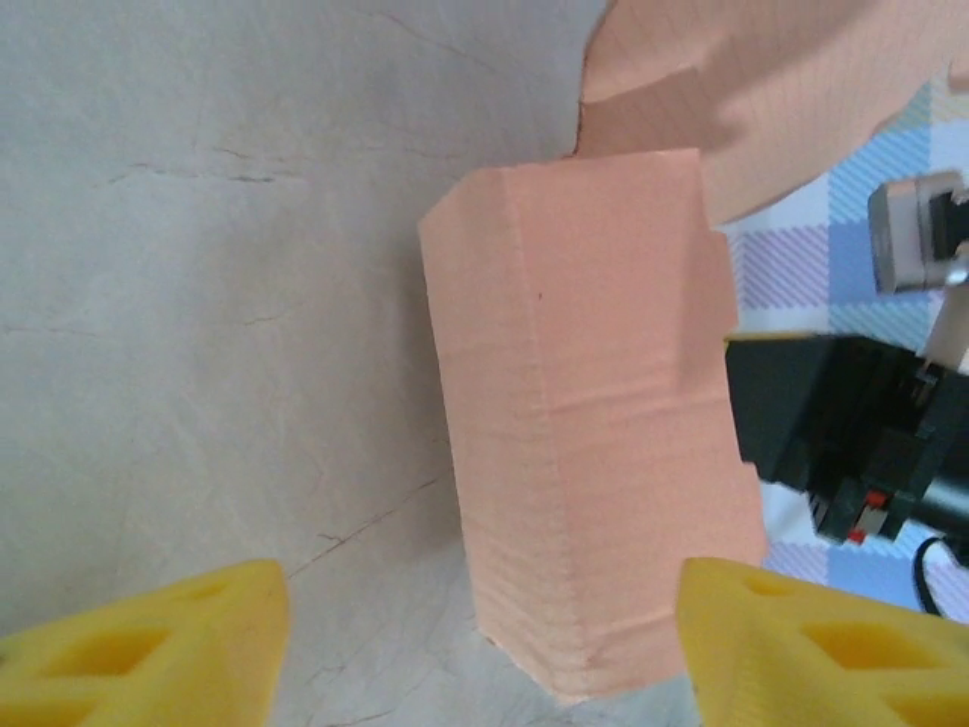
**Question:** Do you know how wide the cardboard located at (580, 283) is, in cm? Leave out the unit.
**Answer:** 6.4

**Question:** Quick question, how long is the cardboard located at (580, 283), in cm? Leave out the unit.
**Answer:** 11.3

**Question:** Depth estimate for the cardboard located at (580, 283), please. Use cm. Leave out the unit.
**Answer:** 12.1

